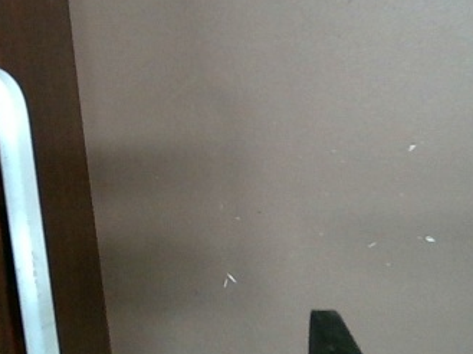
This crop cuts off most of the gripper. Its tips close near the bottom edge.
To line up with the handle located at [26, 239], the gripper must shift left.
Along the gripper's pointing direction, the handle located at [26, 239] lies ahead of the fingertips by 38 millimetres.
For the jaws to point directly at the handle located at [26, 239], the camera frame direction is up.
